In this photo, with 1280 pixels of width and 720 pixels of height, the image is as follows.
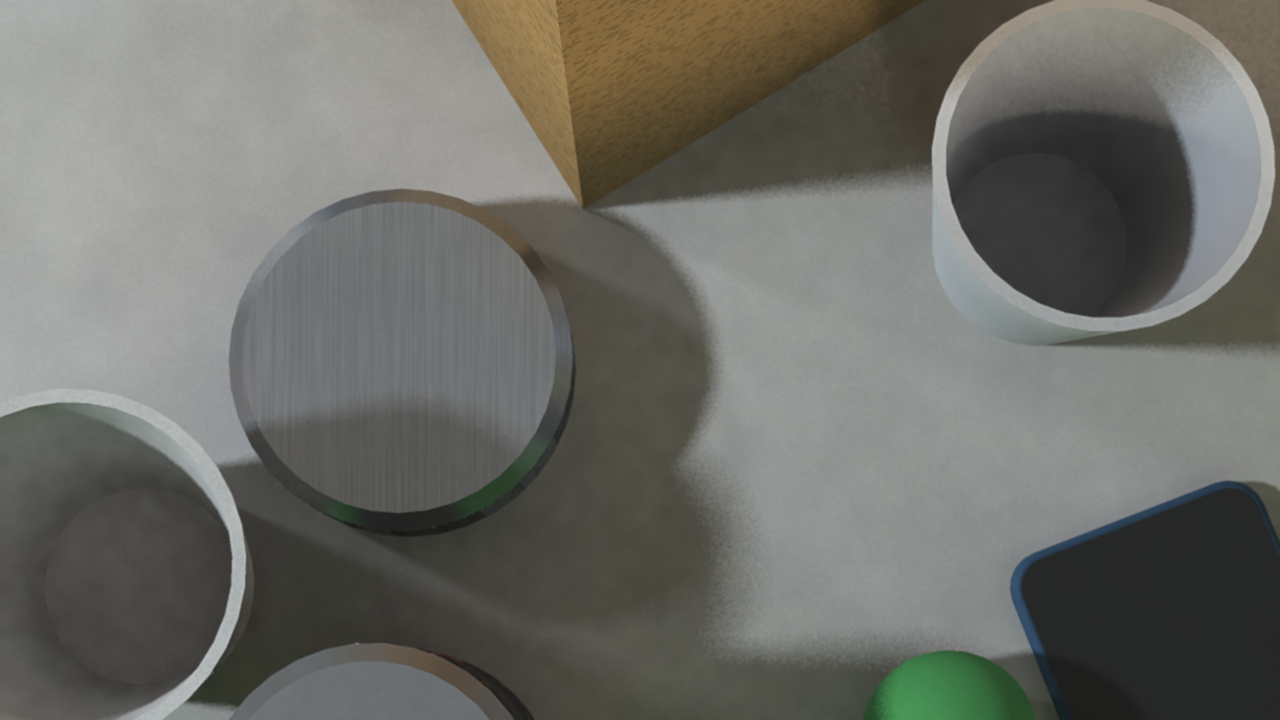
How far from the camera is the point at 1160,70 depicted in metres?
0.638

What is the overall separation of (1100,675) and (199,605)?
22.8 cm

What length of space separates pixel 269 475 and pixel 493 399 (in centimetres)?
7.1

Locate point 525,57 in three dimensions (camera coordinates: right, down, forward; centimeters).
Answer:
(-2.6, -6.8, 62.5)

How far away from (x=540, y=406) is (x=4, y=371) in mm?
145

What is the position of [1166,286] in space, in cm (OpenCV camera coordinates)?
(12.3, -1.7, 64.9)

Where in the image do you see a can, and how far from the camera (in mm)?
[403,362], 680 mm

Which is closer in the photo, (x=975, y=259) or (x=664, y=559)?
(x=975, y=259)

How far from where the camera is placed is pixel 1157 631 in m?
0.698

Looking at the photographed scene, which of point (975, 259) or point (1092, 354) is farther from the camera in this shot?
point (1092, 354)

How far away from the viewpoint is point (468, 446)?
26.66 inches

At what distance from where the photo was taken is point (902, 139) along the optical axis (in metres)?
0.722

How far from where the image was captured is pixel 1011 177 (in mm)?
716

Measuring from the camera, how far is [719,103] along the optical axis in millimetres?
693

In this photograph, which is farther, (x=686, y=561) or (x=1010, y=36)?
(x=686, y=561)

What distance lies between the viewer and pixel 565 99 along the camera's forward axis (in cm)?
59.5

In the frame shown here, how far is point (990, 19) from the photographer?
2.381 feet

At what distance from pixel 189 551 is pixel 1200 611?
0.841 feet
